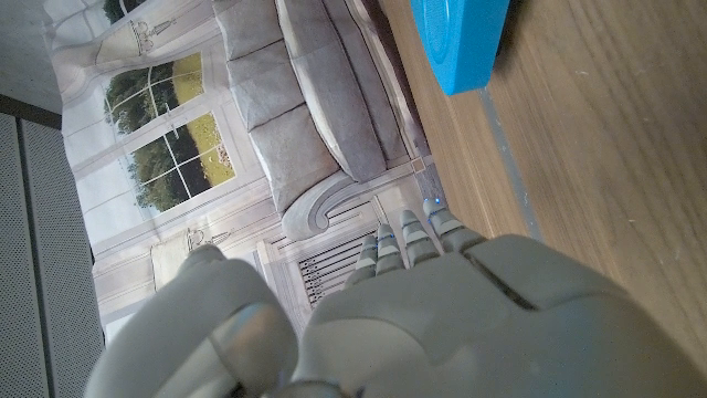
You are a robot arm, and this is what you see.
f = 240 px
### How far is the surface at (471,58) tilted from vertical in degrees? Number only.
13

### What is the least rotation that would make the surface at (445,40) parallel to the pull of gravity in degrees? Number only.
89

